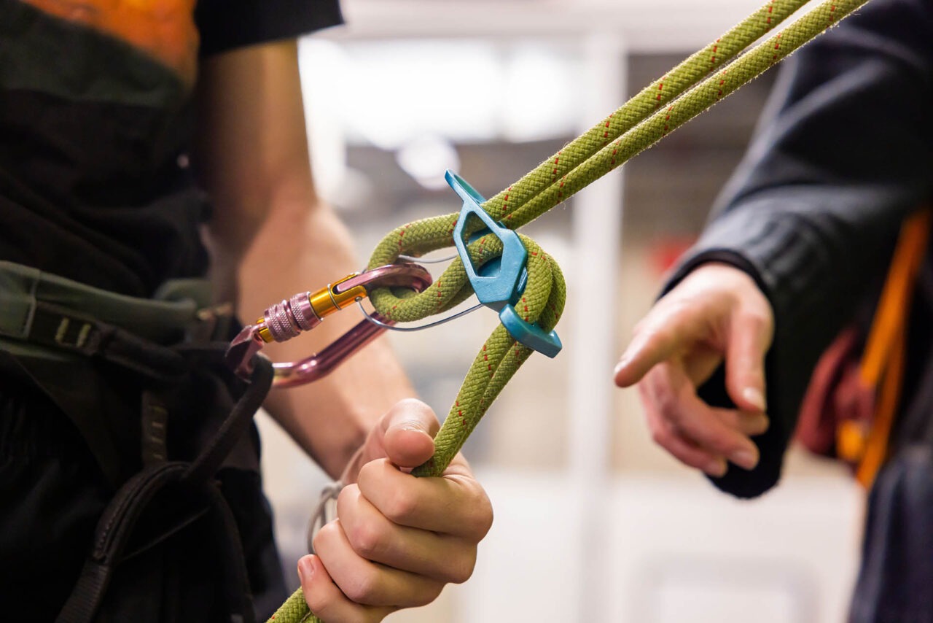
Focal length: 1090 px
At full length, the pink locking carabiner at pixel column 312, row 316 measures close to 4.1 inches.
